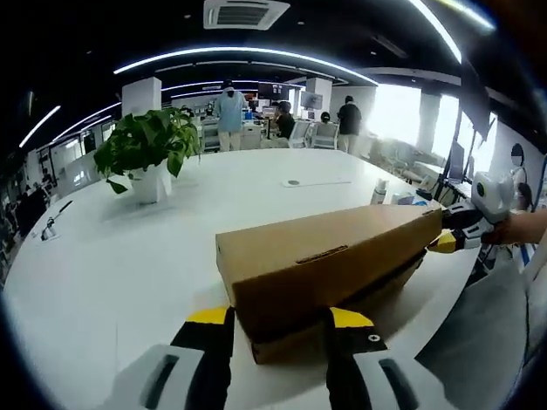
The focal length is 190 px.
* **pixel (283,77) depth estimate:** 520.3 centimeters
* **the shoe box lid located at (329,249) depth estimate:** 11.0 centimeters
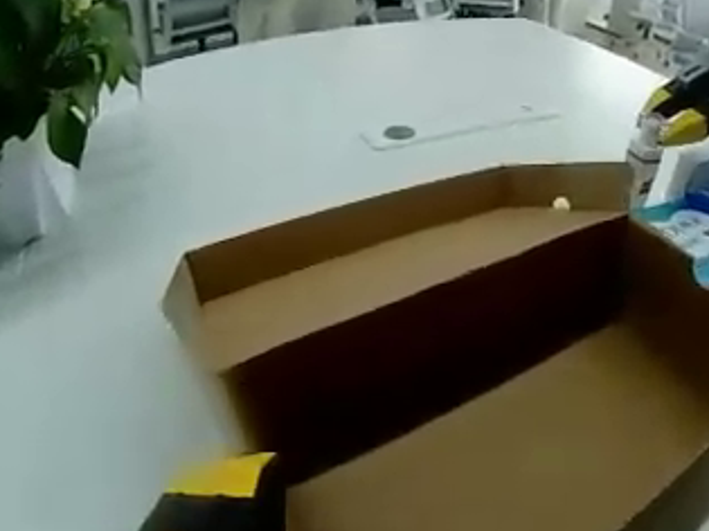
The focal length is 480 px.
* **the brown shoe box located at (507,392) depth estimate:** 29.4 centimeters
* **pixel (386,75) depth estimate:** 75.4 centimeters
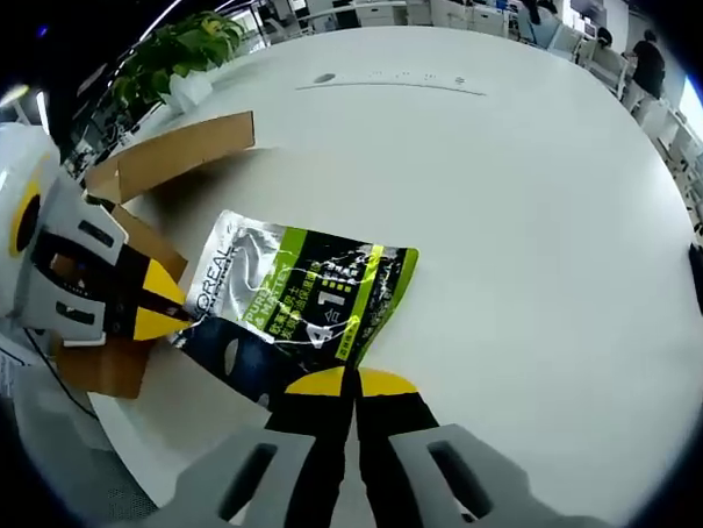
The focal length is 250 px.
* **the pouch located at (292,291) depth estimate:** 15.0 centimeters
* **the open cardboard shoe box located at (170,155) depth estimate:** 13.6 centimeters
